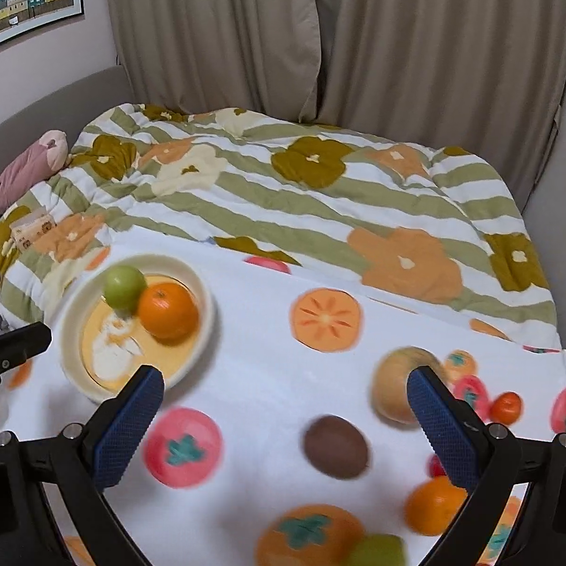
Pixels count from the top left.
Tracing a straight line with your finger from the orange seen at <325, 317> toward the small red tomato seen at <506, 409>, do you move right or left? right
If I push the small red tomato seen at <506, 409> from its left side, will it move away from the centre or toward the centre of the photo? away from the centre
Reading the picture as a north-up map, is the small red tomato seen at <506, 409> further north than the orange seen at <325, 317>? no
